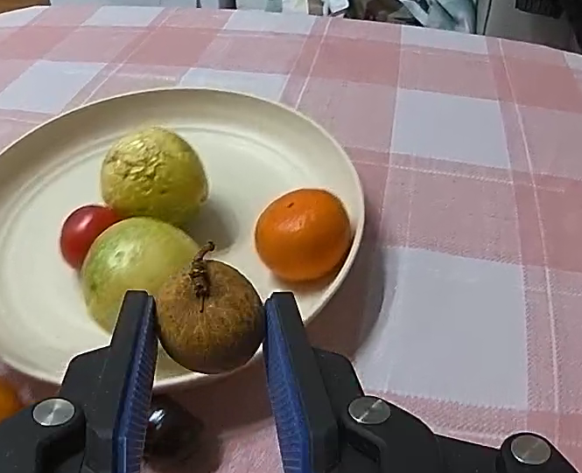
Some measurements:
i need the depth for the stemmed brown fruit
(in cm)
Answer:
~10.8 cm
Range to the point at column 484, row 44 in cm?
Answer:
~39.8 cm
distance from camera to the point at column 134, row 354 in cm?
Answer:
~9.6 cm
